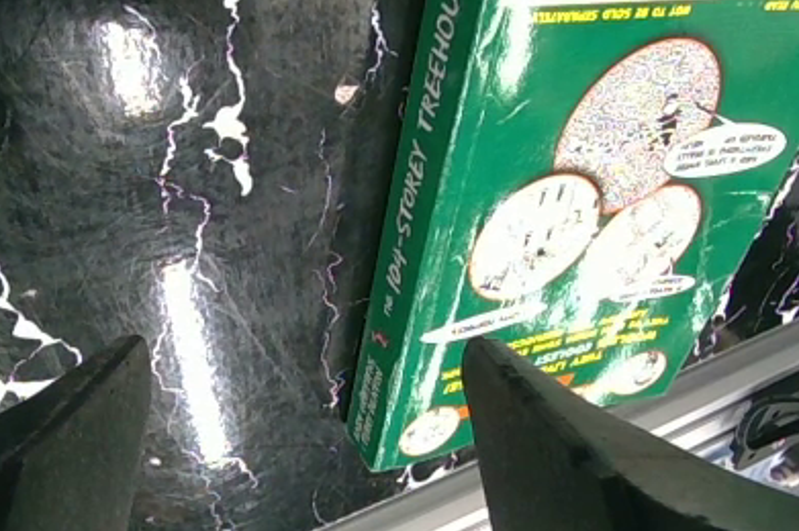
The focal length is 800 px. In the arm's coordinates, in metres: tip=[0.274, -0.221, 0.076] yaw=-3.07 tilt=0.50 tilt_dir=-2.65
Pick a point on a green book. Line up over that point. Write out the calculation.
Green book: at (650, 5)
Where the gripper would land: (197, 176)
Gap right in the image: about 0.109 m
Gap up in the image: about 0.036 m
Image right, in the arm's axes = (cos(yaw), sin(yaw)) = (cos(-3.07), sin(-3.07)) = (-0.997, -0.072)
Image up, in the arm's axes = (-sin(yaw), cos(yaw)) = (0.072, -0.997)
Move = gap right * image right + gap up * image up = 0.109 * (-0.997, -0.072) + 0.036 * (0.072, -0.997) = (-0.106, -0.044) m
Target = tip + move = (0.274, -0.221) + (-0.106, -0.044) = (0.168, -0.265) m
Length of the move = sqrt((-0.106)^2 + (-0.044)^2) = 0.115 m
Lined up to begin with (within 0.02 m)? 0.115 >= 0.02, so no
